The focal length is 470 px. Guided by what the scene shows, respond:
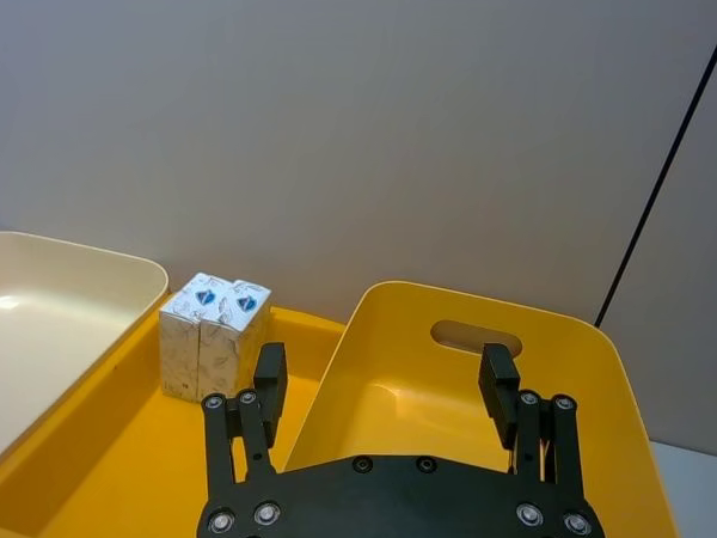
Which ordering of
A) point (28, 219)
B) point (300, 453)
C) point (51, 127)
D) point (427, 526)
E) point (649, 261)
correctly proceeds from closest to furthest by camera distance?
point (427, 526) < point (300, 453) < point (649, 261) < point (51, 127) < point (28, 219)

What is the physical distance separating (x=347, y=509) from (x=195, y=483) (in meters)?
0.300

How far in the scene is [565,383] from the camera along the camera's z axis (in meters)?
0.406

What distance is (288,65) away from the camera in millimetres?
342

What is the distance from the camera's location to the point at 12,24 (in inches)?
14.82

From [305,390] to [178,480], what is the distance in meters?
0.132

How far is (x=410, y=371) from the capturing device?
448 mm

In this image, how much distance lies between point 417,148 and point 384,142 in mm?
26

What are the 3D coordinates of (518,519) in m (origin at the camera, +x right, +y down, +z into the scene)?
(0.037, 0.058, 0.108)

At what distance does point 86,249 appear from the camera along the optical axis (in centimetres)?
47.9

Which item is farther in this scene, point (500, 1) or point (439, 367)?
point (439, 367)

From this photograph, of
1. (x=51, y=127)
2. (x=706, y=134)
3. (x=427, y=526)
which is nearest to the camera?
(x=427, y=526)

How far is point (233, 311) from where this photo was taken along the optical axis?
0.377 metres

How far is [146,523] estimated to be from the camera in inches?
13.01

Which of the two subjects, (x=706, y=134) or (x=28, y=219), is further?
(x=28, y=219)

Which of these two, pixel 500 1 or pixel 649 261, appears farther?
pixel 649 261

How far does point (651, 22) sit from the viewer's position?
277mm

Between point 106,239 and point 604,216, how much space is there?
45.6 centimetres

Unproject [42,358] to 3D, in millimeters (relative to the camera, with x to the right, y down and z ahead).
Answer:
(-306, 86, 450)

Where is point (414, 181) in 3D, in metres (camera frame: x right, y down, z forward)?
(0.043, -0.068, 0.366)

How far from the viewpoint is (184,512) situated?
13.42 inches

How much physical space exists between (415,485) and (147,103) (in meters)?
0.381

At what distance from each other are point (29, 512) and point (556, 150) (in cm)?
42.6
